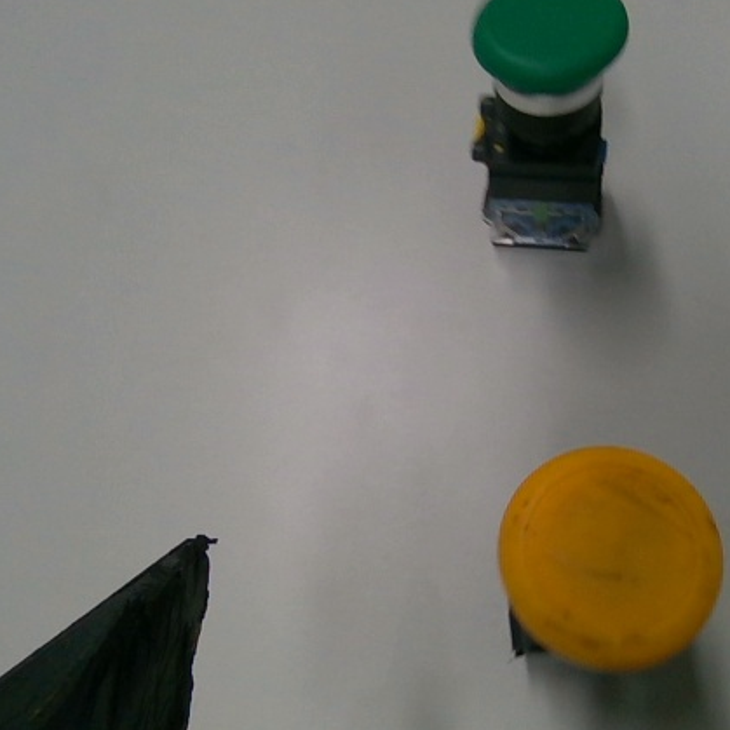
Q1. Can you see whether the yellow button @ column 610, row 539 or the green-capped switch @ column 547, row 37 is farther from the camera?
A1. The green-capped switch is farther.

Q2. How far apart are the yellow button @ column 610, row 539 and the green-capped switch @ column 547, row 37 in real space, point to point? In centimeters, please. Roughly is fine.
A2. Around 12 centimeters.

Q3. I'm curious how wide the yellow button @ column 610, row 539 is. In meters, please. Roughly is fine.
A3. 0.04 meters or so.

